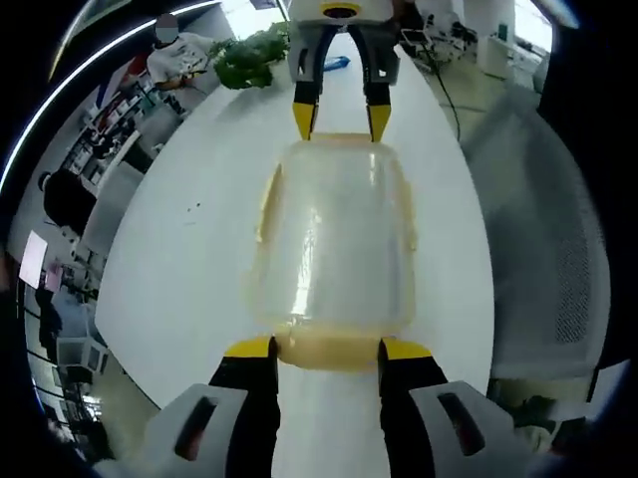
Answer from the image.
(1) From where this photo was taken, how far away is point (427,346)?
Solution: roughly 8.9 inches
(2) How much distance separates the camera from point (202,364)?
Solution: roughly 10.8 inches
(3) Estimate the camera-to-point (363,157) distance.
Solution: roughly 7.8 inches
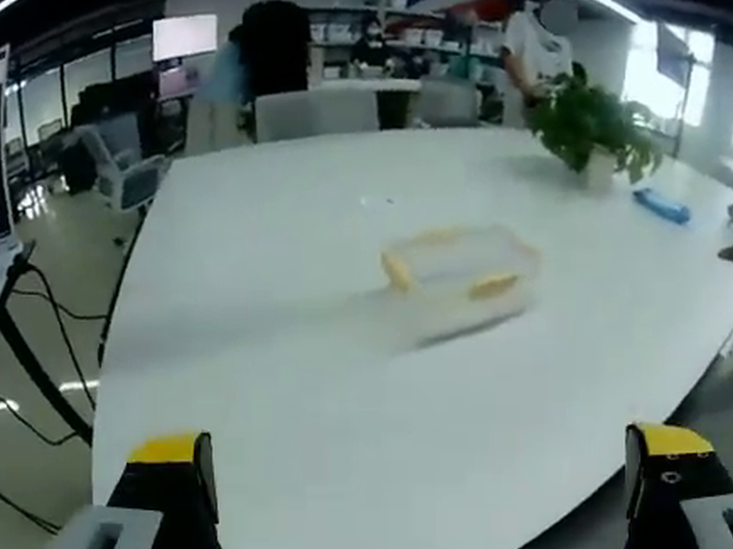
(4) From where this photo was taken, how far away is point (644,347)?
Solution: roughly 13.7 inches
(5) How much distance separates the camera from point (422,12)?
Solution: roughly 156.1 inches
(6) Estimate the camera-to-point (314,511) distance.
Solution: roughly 9.3 inches
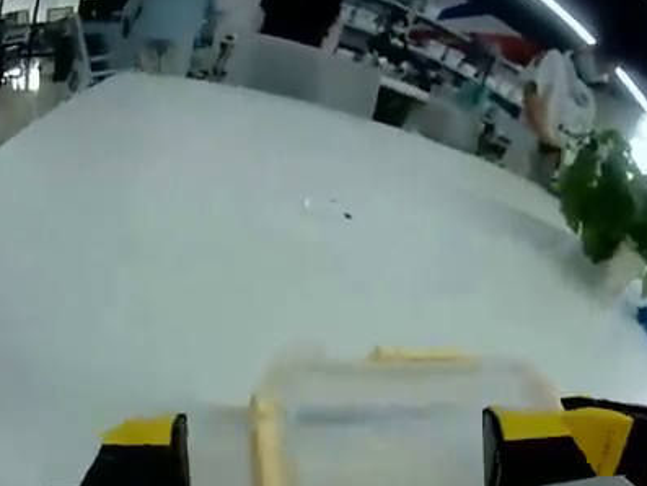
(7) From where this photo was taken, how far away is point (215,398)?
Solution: roughly 7.4 inches
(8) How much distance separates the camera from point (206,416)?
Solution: roughly 6.9 inches
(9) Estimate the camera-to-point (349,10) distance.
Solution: roughly 143.6 inches
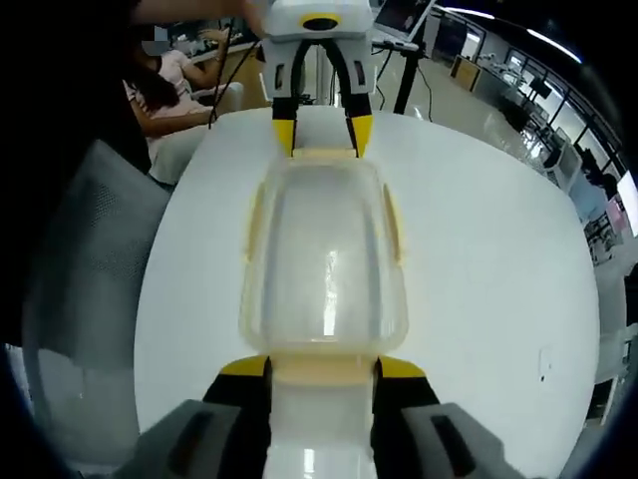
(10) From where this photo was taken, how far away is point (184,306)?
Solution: roughly 7.5 inches
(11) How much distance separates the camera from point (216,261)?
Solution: roughly 8.3 inches
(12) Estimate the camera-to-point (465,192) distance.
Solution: roughly 10.2 inches
